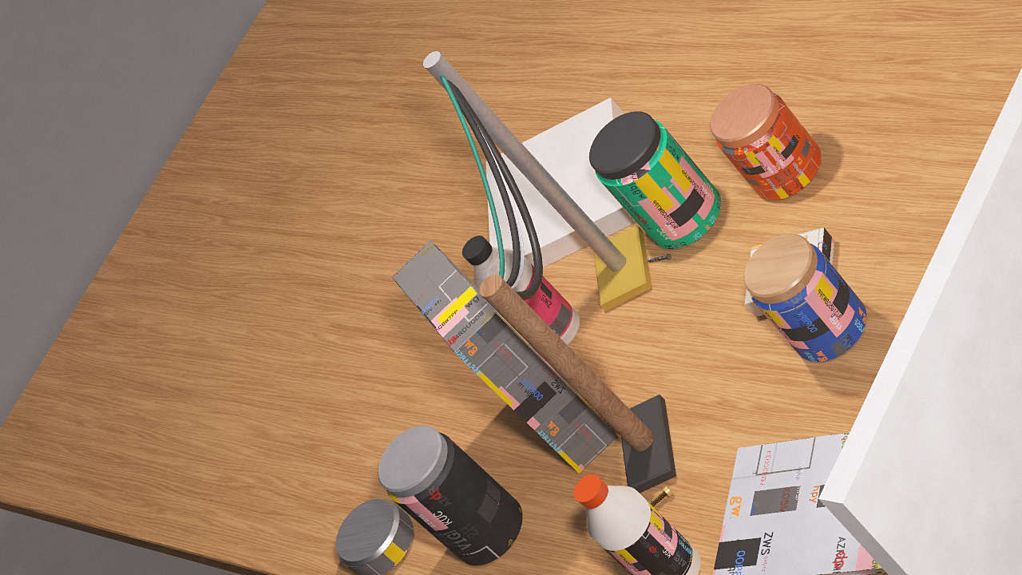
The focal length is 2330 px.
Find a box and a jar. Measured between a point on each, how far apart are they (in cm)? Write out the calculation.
Box: at (503, 357), depth: about 231.1 cm
Jar: at (765, 141), depth: about 242.6 cm
Offset across the image: about 35.0 cm
Depth offset = 242.6 - 231.1 = 11.5 cm
Total distance = sqrt(offset across the image^2 + depth offset^2) = sqrt(35.0^2 + 11.5^2) = 36.8 cm
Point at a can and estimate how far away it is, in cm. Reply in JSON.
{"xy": [374, 537], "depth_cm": 249.3}
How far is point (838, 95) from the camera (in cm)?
253.8
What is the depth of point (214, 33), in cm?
489.8
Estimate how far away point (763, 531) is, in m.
2.223
